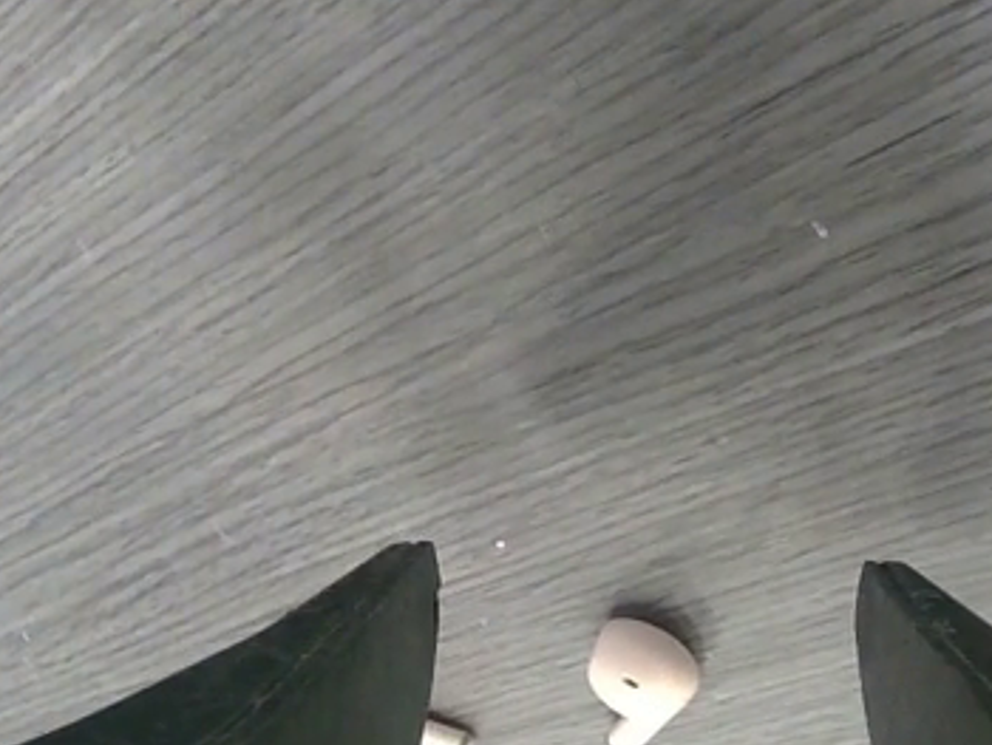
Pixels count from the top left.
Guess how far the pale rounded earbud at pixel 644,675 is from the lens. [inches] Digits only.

7.0

